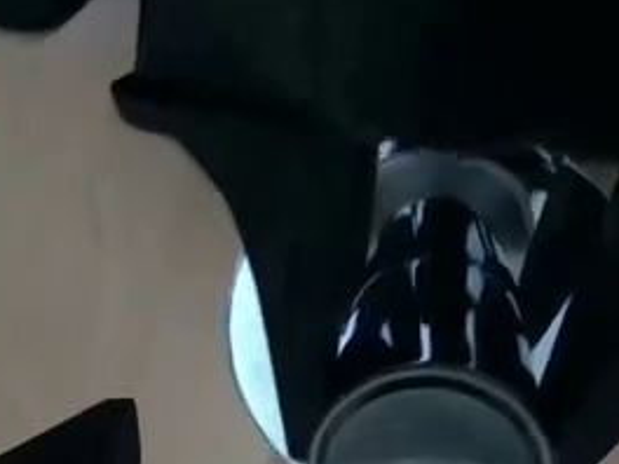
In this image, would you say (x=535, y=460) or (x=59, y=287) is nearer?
(x=535, y=460)

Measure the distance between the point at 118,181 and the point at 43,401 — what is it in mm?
70

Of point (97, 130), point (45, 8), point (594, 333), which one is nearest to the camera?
point (45, 8)

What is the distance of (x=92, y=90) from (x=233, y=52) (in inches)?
4.17

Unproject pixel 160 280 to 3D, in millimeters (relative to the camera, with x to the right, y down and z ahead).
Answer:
(-39, 13, 201)

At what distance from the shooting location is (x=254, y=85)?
0.097 metres

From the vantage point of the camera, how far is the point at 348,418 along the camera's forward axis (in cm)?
11.0

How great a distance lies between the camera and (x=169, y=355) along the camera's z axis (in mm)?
205

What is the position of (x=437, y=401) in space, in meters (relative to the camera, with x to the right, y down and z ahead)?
(0.018, 0.024, 0.105)

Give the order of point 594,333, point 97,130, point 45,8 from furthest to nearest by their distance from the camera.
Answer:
point 97,130 > point 594,333 > point 45,8

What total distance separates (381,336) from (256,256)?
25 mm

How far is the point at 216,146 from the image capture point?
0.102 metres

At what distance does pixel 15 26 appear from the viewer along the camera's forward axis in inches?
3.60

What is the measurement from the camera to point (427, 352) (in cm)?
11.7

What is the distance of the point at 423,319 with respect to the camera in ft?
0.408

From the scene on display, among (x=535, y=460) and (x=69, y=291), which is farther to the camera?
(x=69, y=291)

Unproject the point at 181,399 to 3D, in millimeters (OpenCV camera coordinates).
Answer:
(-35, 46, 207)

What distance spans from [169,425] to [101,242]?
0.178 feet

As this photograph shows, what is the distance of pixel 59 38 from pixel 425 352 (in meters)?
0.127

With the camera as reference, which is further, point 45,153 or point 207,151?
point 45,153

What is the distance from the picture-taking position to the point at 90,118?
194 millimetres

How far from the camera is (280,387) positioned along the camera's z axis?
127mm
